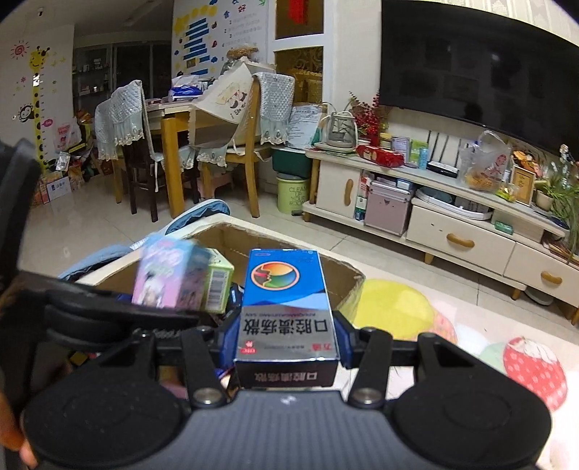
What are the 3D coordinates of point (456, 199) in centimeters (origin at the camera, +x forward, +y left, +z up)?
(101.2, -74.7, 24.2)

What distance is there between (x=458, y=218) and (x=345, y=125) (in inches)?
28.57

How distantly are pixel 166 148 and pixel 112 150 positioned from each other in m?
0.531

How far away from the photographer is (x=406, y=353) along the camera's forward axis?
0.084m

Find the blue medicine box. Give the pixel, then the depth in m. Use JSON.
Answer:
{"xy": [288, 307], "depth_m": 0.128}

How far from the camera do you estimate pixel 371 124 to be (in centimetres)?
123.8

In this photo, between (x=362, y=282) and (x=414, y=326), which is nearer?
(x=362, y=282)

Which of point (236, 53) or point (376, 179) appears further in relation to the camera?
point (236, 53)

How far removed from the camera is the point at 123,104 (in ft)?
3.545

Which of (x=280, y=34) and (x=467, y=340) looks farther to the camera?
(x=280, y=34)

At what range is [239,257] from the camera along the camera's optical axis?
329 mm

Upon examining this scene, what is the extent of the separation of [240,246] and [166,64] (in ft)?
14.425

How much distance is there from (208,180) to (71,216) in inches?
50.82

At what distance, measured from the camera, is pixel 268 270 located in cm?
15.4

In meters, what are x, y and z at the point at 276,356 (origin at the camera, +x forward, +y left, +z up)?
(0.103, 0.005, -0.041)

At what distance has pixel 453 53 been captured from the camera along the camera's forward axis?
0.824 m

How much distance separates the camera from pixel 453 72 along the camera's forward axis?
2.885 ft

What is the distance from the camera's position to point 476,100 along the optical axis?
34.59 inches
